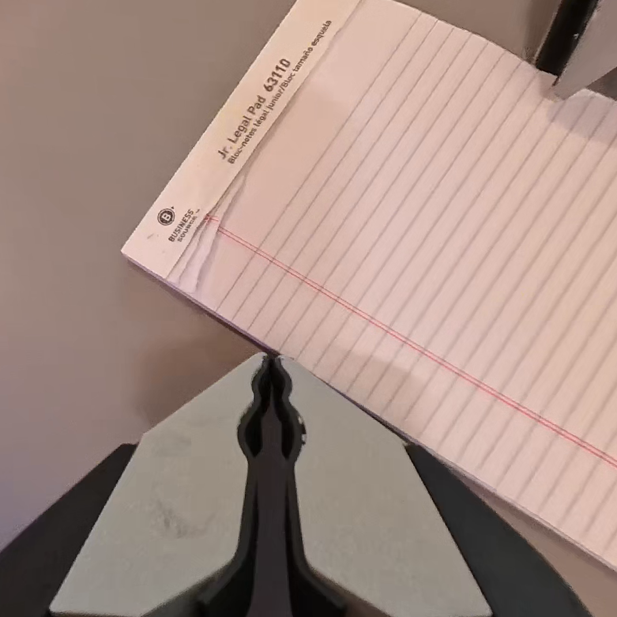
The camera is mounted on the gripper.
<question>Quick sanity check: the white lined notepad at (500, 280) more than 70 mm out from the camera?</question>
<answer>yes</answer>
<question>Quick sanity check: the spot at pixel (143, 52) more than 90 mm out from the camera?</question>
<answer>yes</answer>
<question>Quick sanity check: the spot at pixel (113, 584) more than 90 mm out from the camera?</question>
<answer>no</answer>
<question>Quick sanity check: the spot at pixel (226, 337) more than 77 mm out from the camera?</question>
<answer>yes</answer>
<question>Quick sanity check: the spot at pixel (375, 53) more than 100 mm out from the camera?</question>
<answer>yes</answer>
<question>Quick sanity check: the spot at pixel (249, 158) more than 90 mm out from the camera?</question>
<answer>yes</answer>
